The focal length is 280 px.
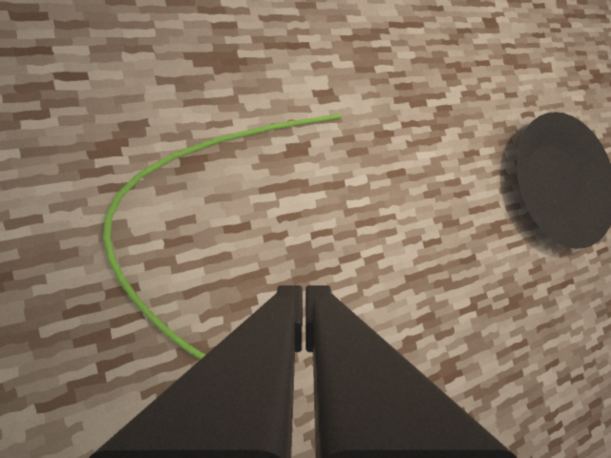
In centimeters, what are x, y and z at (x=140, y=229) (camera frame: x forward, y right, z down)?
(25.8, -15.0, 0.0)

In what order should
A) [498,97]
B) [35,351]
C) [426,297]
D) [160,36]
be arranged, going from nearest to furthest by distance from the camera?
[35,351] < [160,36] < [426,297] < [498,97]

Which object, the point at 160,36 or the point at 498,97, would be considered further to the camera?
the point at 498,97

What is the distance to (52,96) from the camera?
25.0 centimetres

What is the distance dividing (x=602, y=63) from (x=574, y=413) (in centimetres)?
55.8

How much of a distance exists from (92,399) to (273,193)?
0.237 m

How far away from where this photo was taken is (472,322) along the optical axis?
0.348 metres

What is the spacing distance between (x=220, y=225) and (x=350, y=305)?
161mm

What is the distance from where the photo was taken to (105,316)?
9.57 inches

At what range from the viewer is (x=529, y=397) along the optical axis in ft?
1.181

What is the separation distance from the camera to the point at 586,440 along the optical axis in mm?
379

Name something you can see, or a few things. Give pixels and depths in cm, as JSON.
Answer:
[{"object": "plate", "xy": [565, 179], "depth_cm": 41.8}]

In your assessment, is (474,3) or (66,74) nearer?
(66,74)

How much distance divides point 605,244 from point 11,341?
2.375ft

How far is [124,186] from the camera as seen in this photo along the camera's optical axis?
25.4cm

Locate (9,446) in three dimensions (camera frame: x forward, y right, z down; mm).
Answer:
(216, -226, 166)

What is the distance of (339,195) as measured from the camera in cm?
31.7

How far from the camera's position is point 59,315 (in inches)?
9.22
